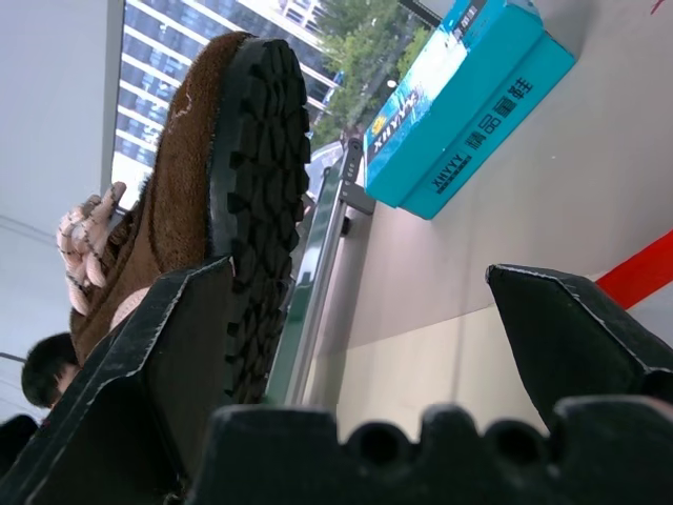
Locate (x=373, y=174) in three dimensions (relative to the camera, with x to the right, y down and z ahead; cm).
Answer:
(4.7, -8.5, 46.1)

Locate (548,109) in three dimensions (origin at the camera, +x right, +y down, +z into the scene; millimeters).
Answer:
(204, -133, 388)

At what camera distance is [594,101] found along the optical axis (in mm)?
338

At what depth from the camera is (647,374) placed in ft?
0.194

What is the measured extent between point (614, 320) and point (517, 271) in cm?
2.6

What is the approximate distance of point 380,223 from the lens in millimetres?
648

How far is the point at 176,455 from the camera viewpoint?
0.063 metres

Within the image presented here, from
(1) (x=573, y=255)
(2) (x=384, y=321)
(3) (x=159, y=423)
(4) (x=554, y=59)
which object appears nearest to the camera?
(3) (x=159, y=423)

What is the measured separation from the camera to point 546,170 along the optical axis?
1.176 feet

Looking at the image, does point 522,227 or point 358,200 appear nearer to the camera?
point 522,227

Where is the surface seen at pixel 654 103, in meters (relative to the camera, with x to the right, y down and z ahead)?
(0.223, -0.102, 0.285)

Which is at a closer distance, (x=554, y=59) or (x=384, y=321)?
(x=554, y=59)

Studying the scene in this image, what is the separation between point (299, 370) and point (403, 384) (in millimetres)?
164

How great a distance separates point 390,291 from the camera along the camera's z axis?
0.529 m

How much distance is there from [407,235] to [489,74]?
0.226m

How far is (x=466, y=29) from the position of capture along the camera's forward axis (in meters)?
0.394

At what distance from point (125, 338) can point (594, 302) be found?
7.6 cm

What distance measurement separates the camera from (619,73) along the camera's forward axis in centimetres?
32.5

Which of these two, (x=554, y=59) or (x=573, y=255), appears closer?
(x=573, y=255)

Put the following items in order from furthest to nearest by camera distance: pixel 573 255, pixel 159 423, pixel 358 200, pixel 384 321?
pixel 358 200, pixel 384 321, pixel 573 255, pixel 159 423

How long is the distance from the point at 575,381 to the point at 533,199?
32.3 cm

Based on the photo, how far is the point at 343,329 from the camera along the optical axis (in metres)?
0.609

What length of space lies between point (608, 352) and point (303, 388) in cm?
50.3
